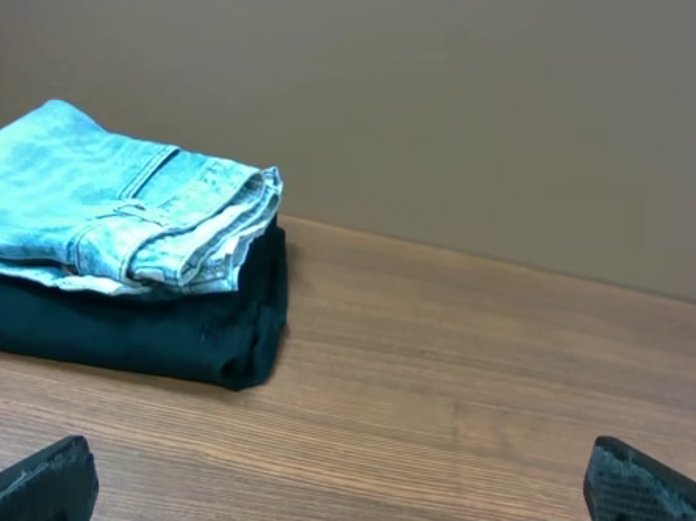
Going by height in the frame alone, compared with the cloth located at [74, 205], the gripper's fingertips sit lower.
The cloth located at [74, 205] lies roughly 14 in from the fingertips.
